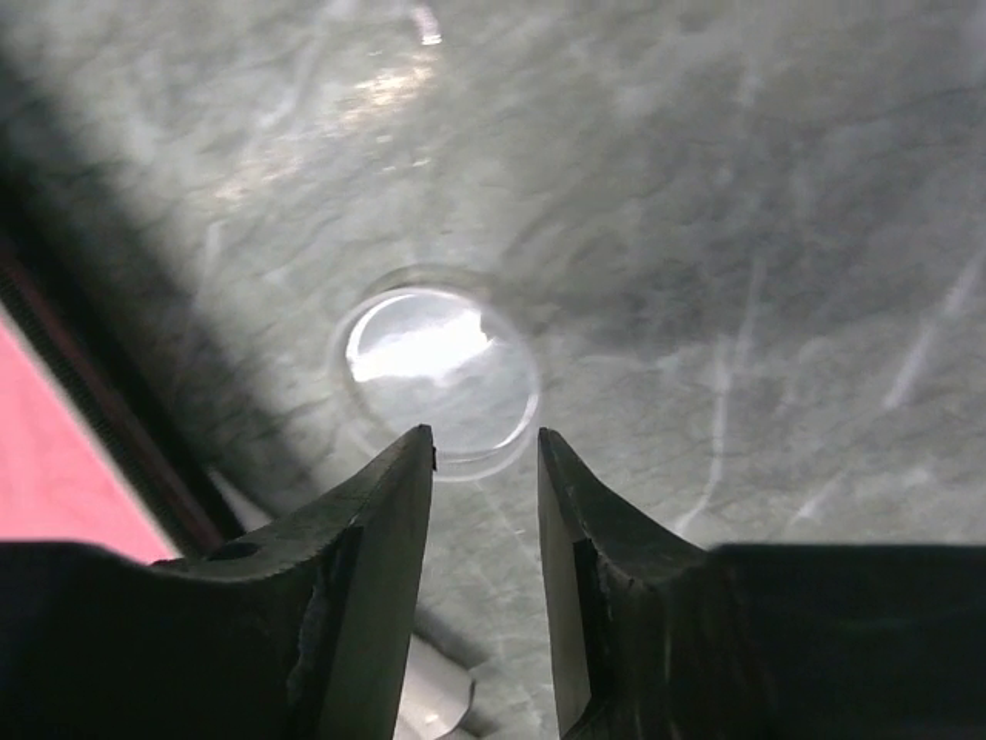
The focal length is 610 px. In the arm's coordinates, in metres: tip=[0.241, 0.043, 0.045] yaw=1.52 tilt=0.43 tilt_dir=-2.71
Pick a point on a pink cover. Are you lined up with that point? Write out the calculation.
Pink cover: pixel (63, 489)
Going straight down, the gripper lands at: (514, 370)
Offset right in the picture: about -0.135 m
Offset up in the picture: about -0.035 m
Picture right, in the arm's axes = (cos(yaw), sin(yaw)) = (cos(1.52), sin(1.52)) = (0.051, 0.999)
Picture up, in the arm's axes = (-sin(yaw), cos(yaw)) = (-0.999, 0.051)
Move = offset right * picture right + offset up * picture up = -0.135 * (0.051, 0.999) + (-0.035) * (-0.999, 0.051) = (0.028, -0.137) m
New position = tip + move = (0.241, 0.043) + (0.028, -0.137) = (0.269, -0.094) m
Distance to move = sqrt(0.028^2 + (-0.137)^2) = 0.140 m
Lined up (within 0.02 m)? 0.140 >= 0.02, so no
